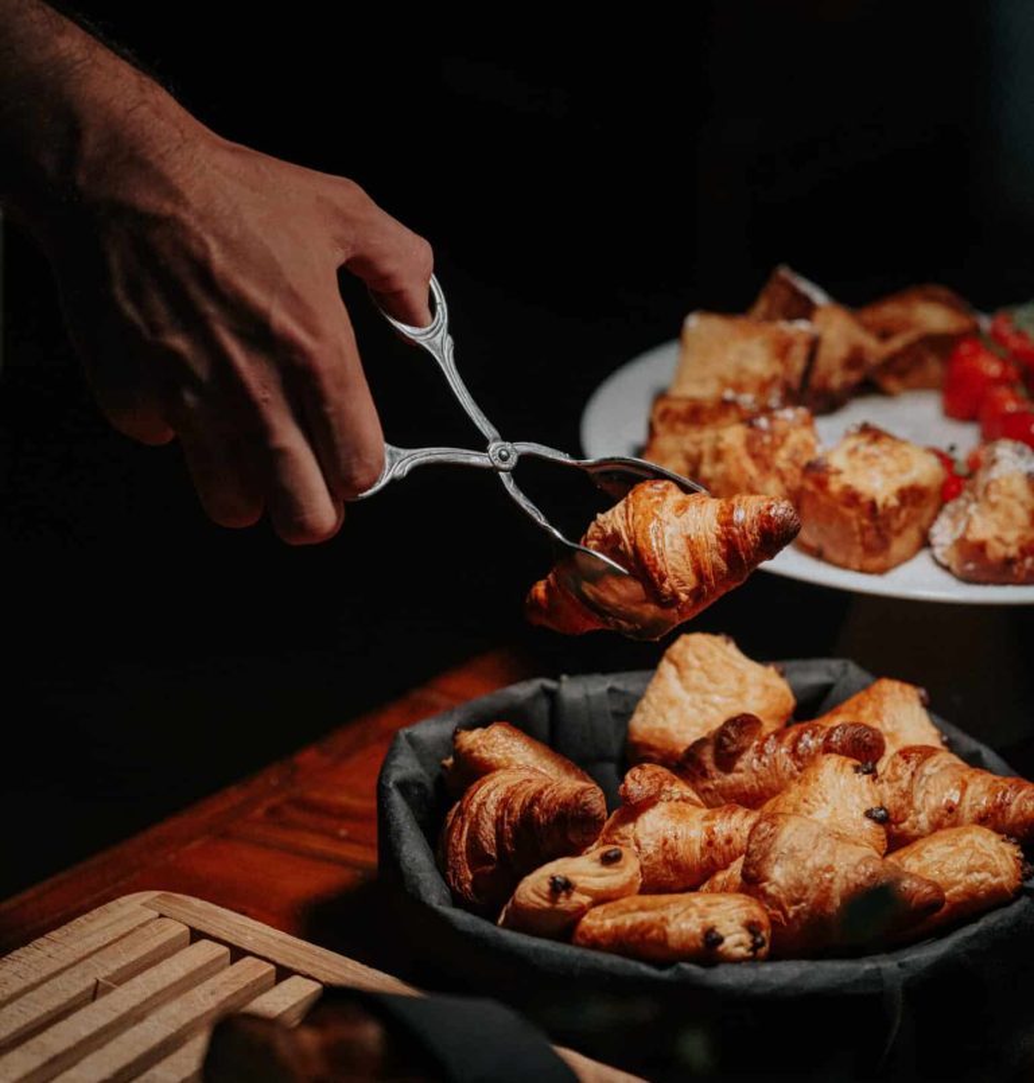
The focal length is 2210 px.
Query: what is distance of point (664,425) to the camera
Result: 1314 mm
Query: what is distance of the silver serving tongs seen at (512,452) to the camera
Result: 855 mm
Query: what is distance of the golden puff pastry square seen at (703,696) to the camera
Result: 986 mm
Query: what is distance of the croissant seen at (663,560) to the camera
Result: 876 mm
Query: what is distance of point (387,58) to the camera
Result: 1177 mm
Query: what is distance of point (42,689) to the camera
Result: 1376 mm
